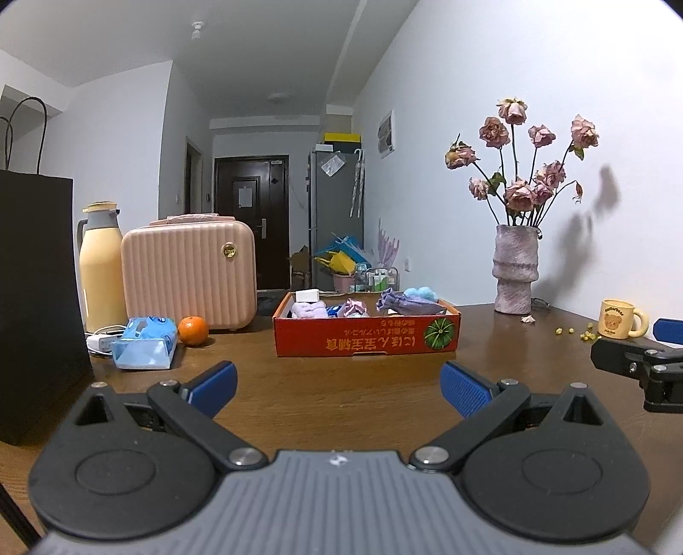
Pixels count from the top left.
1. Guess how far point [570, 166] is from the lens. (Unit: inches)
28 in
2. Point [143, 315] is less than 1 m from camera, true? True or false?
true
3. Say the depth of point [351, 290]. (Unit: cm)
274 cm
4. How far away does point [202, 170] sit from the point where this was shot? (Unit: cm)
385 cm
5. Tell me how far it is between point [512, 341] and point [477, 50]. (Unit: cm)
125 cm
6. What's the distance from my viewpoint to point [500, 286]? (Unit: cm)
79 cm
